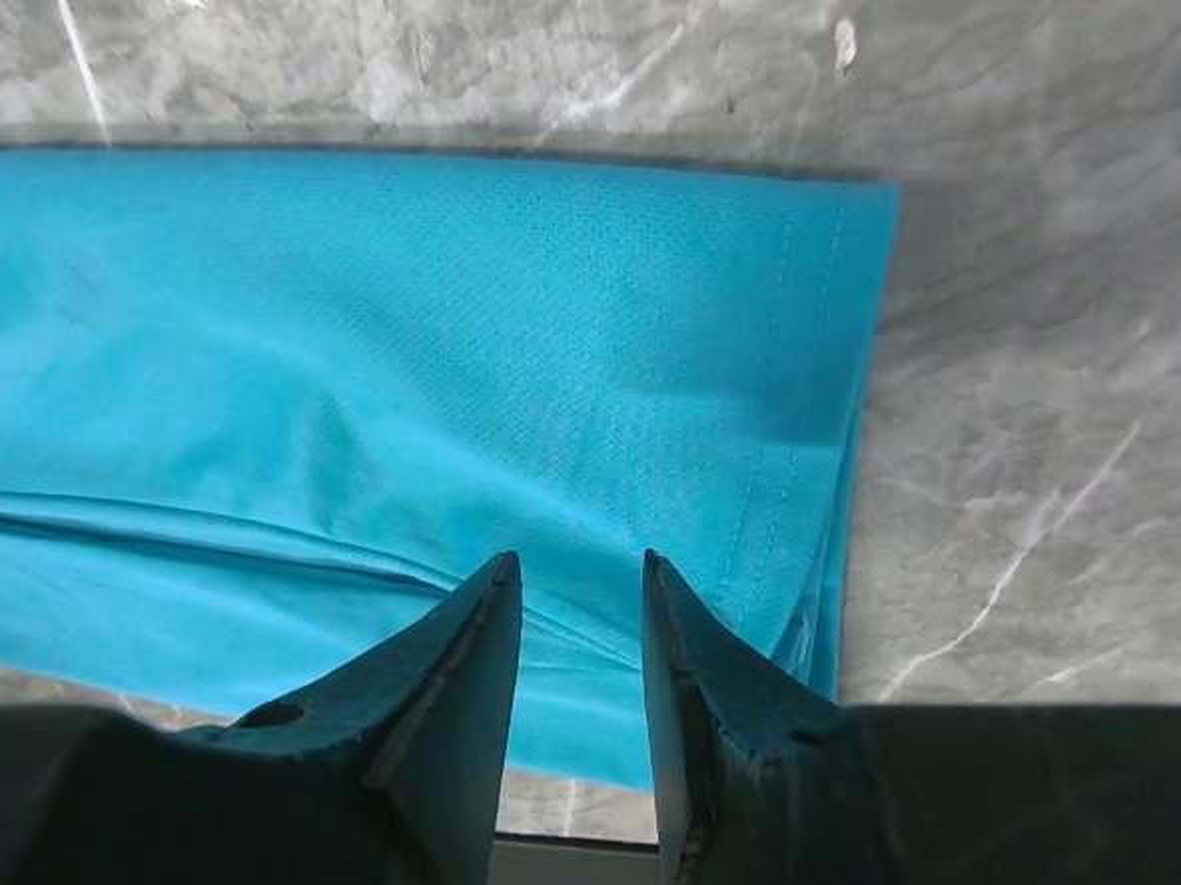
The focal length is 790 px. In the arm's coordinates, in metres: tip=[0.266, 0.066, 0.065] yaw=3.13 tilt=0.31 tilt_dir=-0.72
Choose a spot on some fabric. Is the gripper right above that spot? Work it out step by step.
Fabric: pixel (268, 389)
Where the gripper would land: (629, 441)
Offset right in the picture ≈ -0.097 m
Offset up in the picture ≈ -0.002 m
Picture right, in the arm's axes = (cos(yaw), sin(yaw)) = (cos(3.13), sin(3.13)) = (-1.000, 0.012)
Picture up, in the arm's axes = (-sin(yaw), cos(yaw)) = (-0.012, -1.000)
Move = offset right * picture right + offset up * picture up = -0.097 * (-1.000, 0.012) + (-0.002) * (-0.012, -1.000) = (0.097, 0.001) m
New position = tip + move = (0.266, 0.066) + (0.097, 0.001) = (0.363, 0.067) m
Distance to move = sqrt(0.097^2 + 0.001^2) = 0.097 m
Lined up (within 0.02 m)? 0.097 >= 0.02, so no
